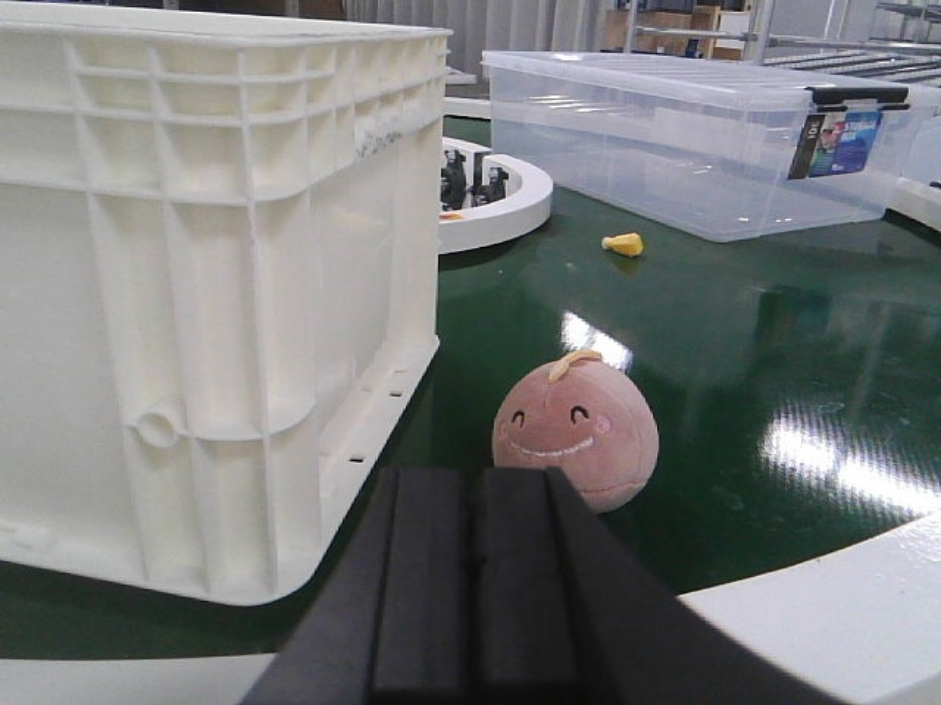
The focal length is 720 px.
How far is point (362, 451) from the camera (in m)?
0.40
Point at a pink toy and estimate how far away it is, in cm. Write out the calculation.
Pixel: (577, 417)
Edges: (510, 392), (655, 459)
Span in the image = √((655 - 510)² + (459 - 392)²) = 160 px
Actual span ≈ 7.7 cm
Depth = focal length × actual span / span in the image = 720 × 7.7 / 160 = 34.6 cm
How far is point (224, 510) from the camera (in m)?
0.29
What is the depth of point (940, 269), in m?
0.79
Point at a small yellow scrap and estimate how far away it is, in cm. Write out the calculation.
Pixel: (628, 243)
Edges: (602, 244), (643, 244)
Span in the image = 643 - 602 = 41 px
Actual span ≈ 4.6 cm
Depth = focal length × actual span / span in the image = 720 × 4.6 / 41 = 80.8 cm
